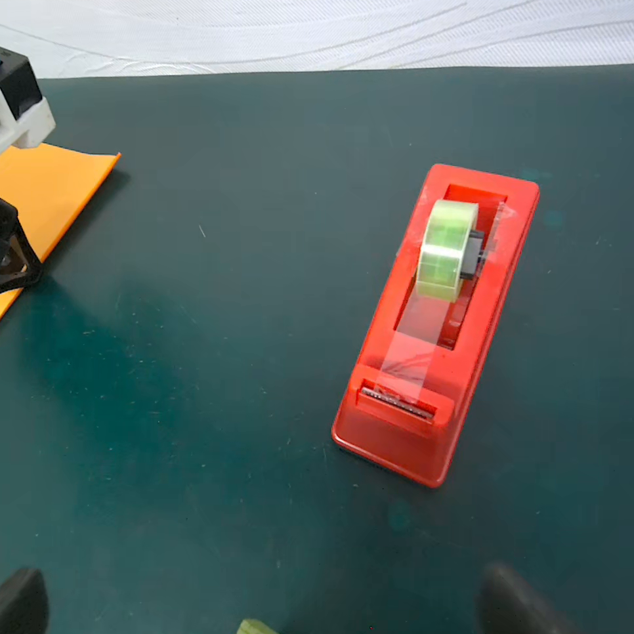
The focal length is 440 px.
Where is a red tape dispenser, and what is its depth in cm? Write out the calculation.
Position in the image: (422, 356)
Opposite edges: (384, 466), (482, 173)
Apparent span = sqrt((482 - 384)^2 + (466 - 173)^2) = 309 px
Physical span: about 15.7 cm
Distance = focal length * physical span / apparent span = 440 * 15.7 / 309 = 22.4 cm
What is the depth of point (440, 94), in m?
0.391
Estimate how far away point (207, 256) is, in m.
0.340
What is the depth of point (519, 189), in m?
0.233
